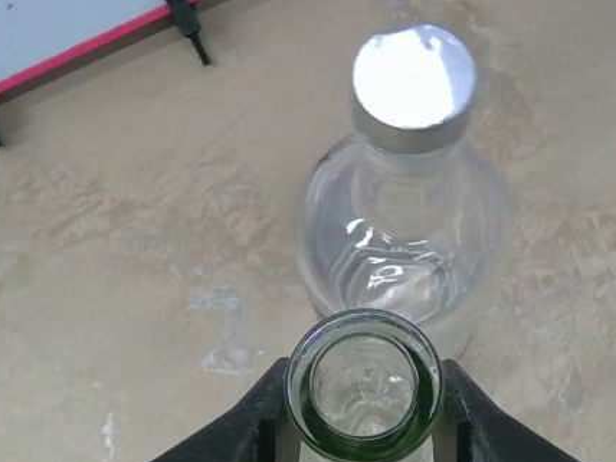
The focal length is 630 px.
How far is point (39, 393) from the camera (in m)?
0.374
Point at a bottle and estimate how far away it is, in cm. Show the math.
Pixel: (364, 380)
Edges: (295, 424), (431, 424)
Apparent span = 431 − 295 = 136 px
Physical span ≈ 2.6 cm
Distance = focal length × physical span ÷ apparent span = 630 × 2.6 ÷ 136 = 12.0 cm
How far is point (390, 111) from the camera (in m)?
0.156
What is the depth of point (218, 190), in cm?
40.8
